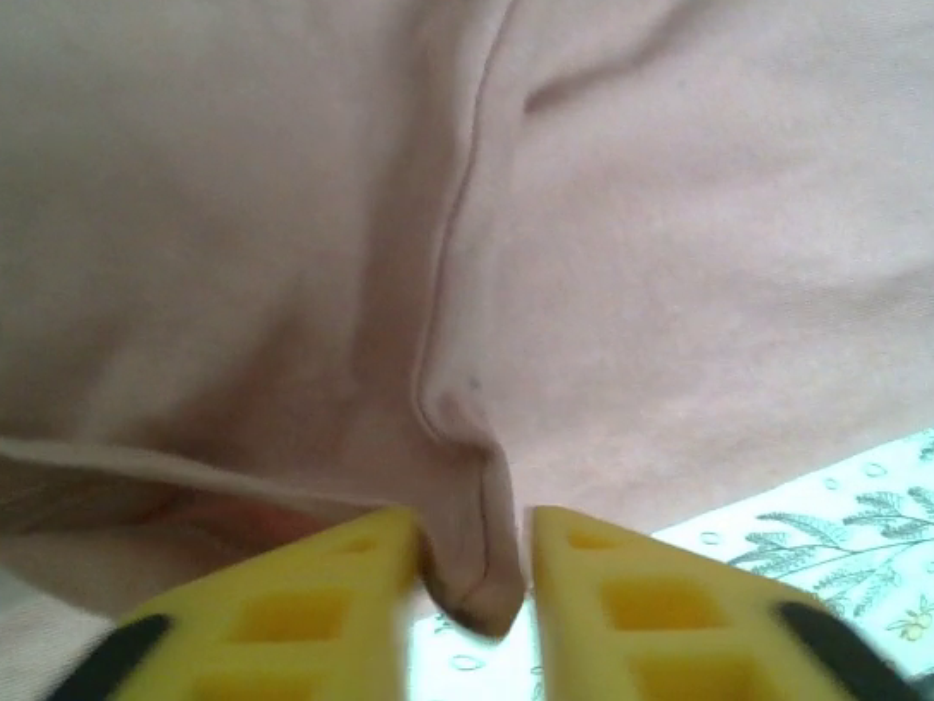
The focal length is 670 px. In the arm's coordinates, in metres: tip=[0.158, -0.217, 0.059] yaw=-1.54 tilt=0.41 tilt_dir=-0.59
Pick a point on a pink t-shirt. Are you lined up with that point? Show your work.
Pink t-shirt: at (473, 548)
Spot straight below the gripper: (430, 458)
Offset right in the image ≈ 0.005 m
Offset up in the image ≈ -0.012 m
Image right, in the arm's axes = (cos(yaw), sin(yaw)) = (cos(-1.54), sin(-1.54)) = (0.031, -1.000)
Image up, in the arm's axes = (-sin(yaw), cos(yaw)) = (1.000, 0.031)
Move = offset right · image right + offset up · image up = 0.005 · (0.031, -1.000) + (-0.012) · (1.000, 0.031) = (-0.012, -0.005) m
New position = tip + move = (0.158, -0.217) + (-0.012, -0.005) = (0.146, -0.222) m
Distance to move = √((-0.012)² + (-0.005)²) = 0.013 m
Lined up (within 0.02 m)? 0.013 < 0.02, so yes
